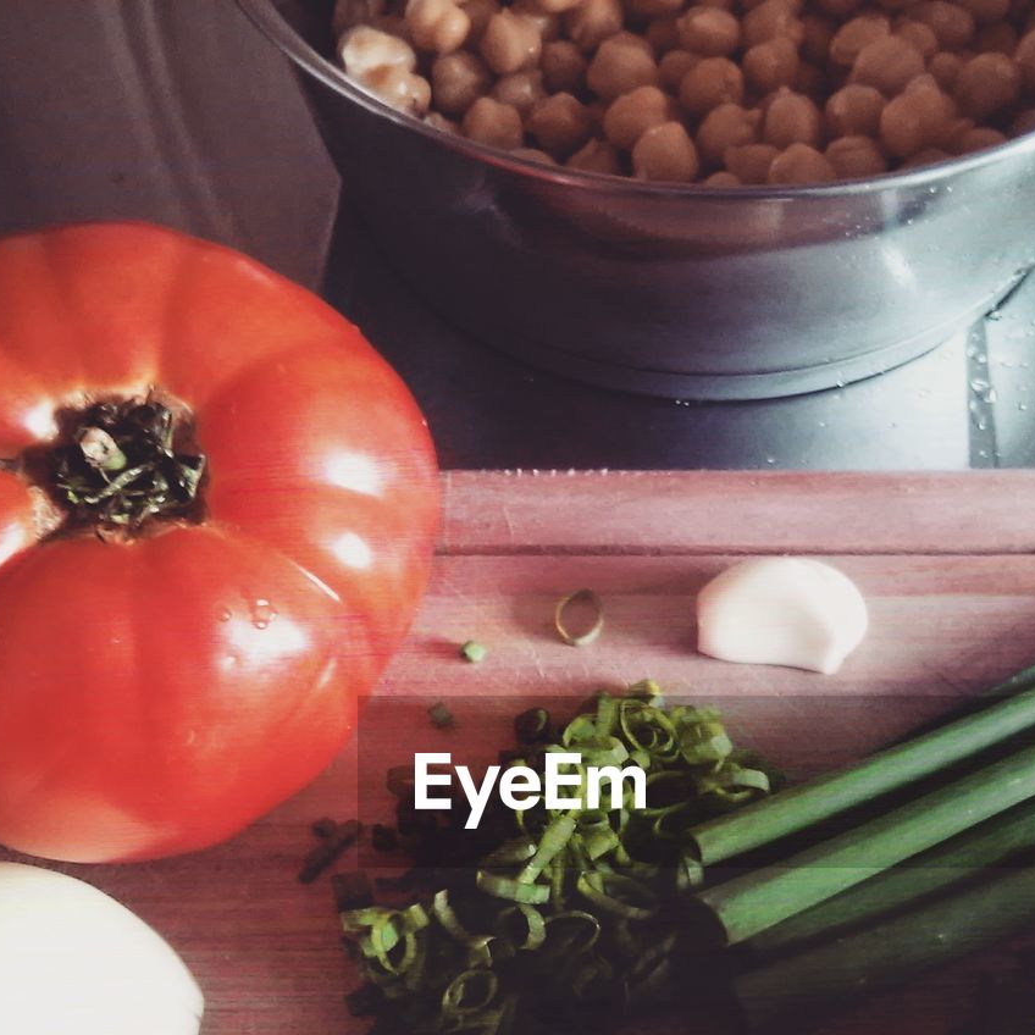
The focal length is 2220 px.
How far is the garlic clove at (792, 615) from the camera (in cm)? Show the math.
Opposite edges: (696, 601), (868, 623)
True size ≈ 3.1 cm
Size in the image = √((868 - 696)² + (623 - 601)²) = 173 px
Distance from the camera = focal length · true size / size in the image = 2220 · 3.1 / 173 = 39.8 cm
